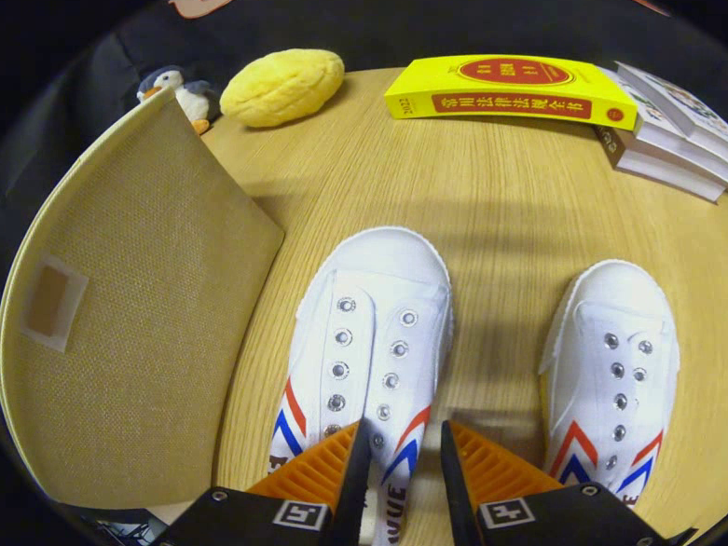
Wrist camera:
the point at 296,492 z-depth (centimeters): 7.5
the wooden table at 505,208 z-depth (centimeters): 21.8
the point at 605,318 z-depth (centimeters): 11.8
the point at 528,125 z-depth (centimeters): 27.4
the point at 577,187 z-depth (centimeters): 21.4
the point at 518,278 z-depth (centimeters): 18.5
